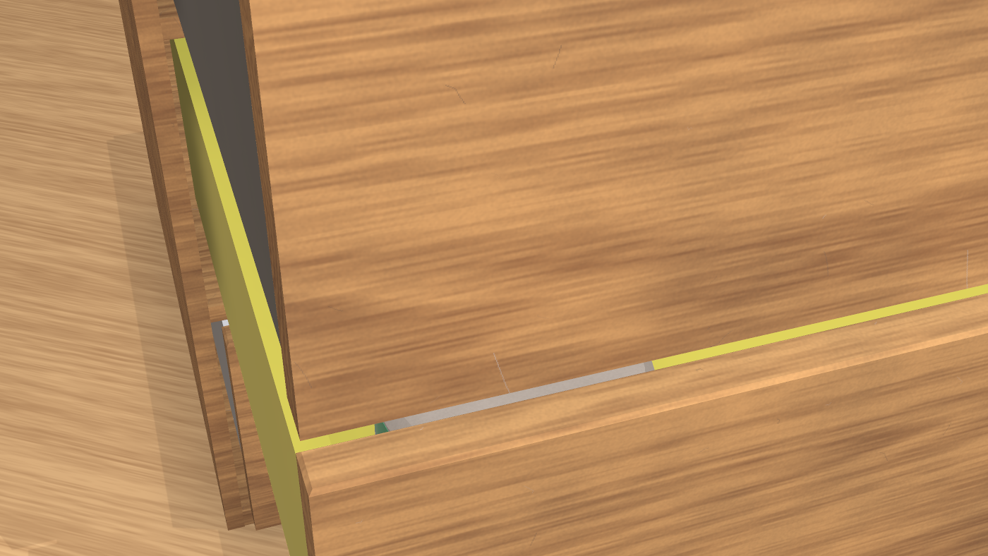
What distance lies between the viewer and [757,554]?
11.26 inches

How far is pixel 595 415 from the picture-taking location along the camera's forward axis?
238 mm

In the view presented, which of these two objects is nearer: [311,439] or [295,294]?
[295,294]

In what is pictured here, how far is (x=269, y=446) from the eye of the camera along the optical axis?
333mm

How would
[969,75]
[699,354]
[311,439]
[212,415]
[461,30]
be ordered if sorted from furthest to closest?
[212,415] → [699,354] → [311,439] → [969,75] → [461,30]

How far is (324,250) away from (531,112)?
4.0 cm

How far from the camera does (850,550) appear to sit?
30.0 cm

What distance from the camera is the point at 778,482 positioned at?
27.0 cm

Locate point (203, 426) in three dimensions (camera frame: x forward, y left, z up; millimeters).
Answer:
(544, 135, -69)

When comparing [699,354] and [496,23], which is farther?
[699,354]

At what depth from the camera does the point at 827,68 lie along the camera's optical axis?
0.670 ft

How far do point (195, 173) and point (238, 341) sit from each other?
9.3cm

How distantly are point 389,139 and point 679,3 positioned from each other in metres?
0.051

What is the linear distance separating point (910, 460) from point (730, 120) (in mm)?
123

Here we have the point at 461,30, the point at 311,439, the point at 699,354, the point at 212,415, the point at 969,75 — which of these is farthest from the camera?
the point at 212,415

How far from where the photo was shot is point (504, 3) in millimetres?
175

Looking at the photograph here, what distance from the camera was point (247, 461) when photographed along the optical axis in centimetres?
46.0

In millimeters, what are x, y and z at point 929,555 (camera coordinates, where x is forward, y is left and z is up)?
(315, -117, -75)

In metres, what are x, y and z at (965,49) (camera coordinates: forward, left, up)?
(0.213, -0.086, 0.041)

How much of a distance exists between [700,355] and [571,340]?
19.1cm

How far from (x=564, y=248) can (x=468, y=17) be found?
5.1 centimetres

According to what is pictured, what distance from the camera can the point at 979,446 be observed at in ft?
0.953
